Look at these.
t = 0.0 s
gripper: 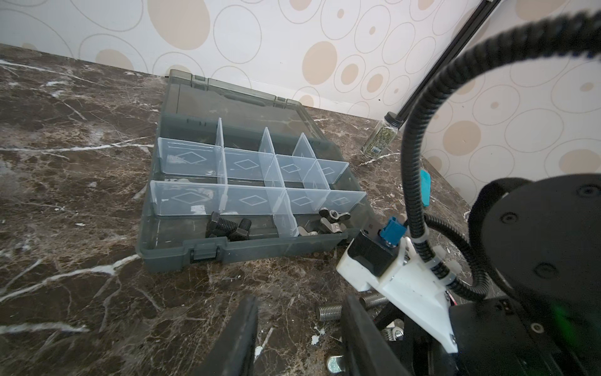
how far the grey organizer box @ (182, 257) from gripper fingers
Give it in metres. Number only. 0.15
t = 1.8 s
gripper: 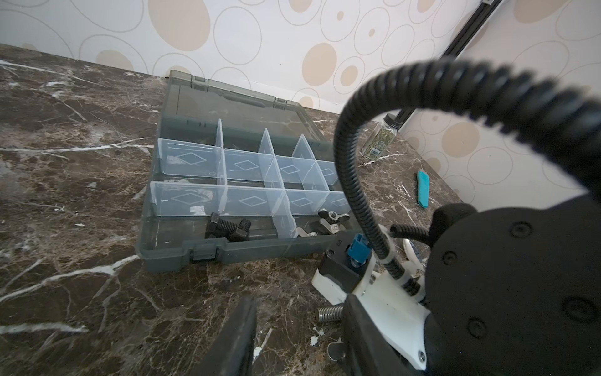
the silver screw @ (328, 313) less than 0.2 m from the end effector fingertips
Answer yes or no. Yes.
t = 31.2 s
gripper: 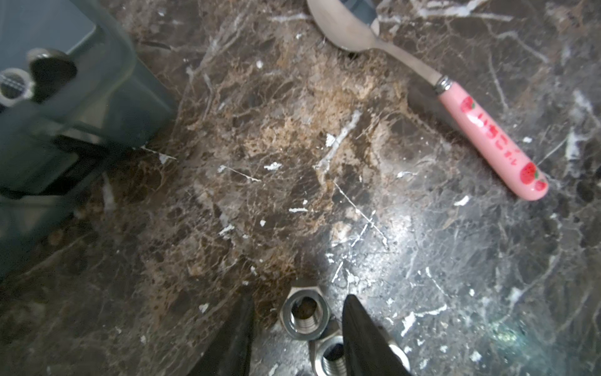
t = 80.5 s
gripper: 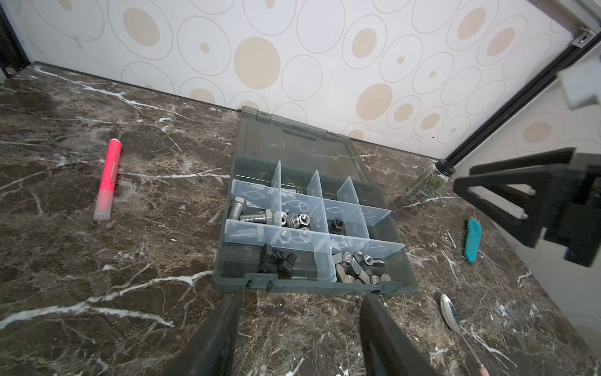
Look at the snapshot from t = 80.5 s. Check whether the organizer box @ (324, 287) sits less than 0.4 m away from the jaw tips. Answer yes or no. Yes.
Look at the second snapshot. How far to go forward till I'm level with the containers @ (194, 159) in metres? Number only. 0.21
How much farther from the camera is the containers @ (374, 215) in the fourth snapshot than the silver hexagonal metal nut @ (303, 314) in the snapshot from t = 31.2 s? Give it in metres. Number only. 0.28
